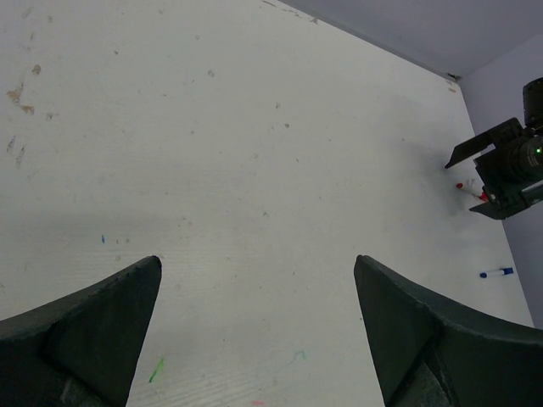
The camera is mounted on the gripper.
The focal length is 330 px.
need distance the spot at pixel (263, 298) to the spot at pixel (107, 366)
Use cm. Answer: 23.3 cm
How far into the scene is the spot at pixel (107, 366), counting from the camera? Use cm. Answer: 10.0 cm
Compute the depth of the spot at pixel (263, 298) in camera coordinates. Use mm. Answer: 325 mm
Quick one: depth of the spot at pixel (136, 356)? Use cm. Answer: 12.1 cm
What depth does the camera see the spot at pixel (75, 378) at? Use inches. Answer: 3.3 in
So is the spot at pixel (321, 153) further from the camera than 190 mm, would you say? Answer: Yep
